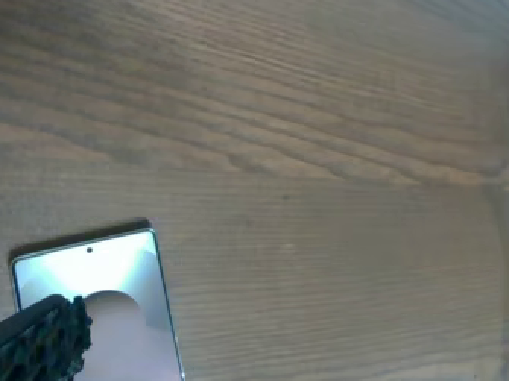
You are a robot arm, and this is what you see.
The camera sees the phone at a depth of 27 centimetres.
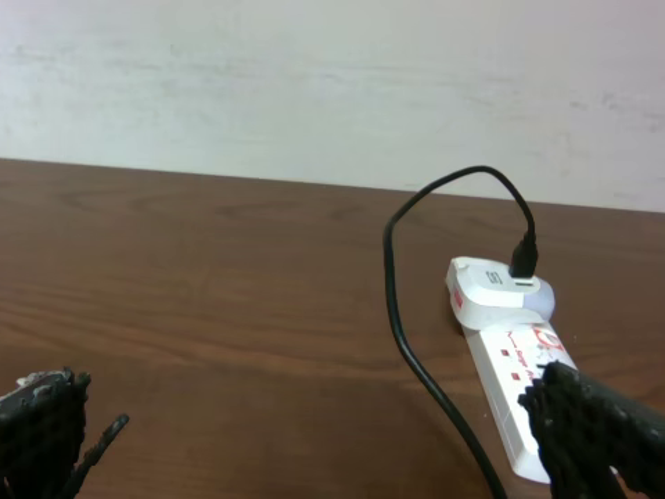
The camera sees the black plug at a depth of 34 centimetres.
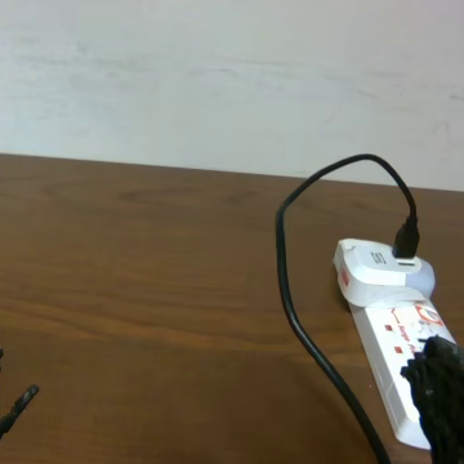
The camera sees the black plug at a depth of 34 centimetres.
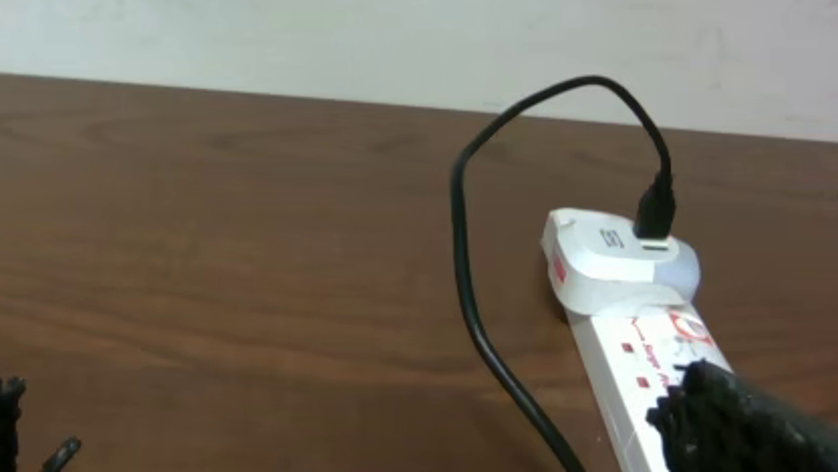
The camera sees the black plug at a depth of 34 centimetres.
